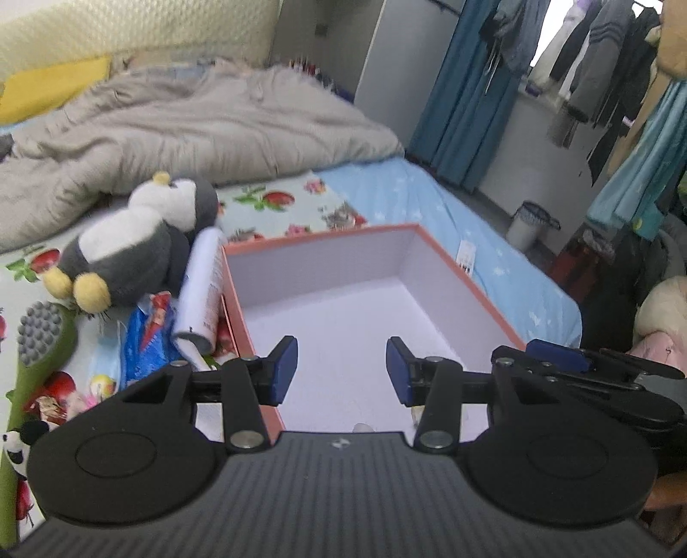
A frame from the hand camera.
How far from the white roller at (201, 292) is the blue packet at (150, 338)?
108 millimeters
Please tell me the depth of pixel (483, 152) as seen from the camera.
2069 millimeters
how far is the rumpled grey duvet at (206, 125) from the open box at (343, 322) in real life
536 millimeters
dist pixel (269, 71) to pixel (483, 152)?
1659 millimeters
Which would the camera see as farther away: the white roller at (201, 292) or pixel (558, 204)?
Pixel (558, 204)
